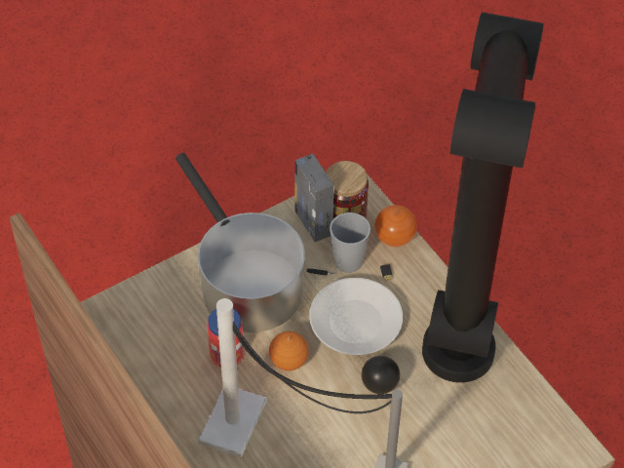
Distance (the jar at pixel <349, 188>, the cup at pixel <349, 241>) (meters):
0.1
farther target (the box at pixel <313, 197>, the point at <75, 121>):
point at <75, 121>
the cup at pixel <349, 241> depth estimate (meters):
2.9
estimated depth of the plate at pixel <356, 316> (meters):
2.8
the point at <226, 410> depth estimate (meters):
2.6
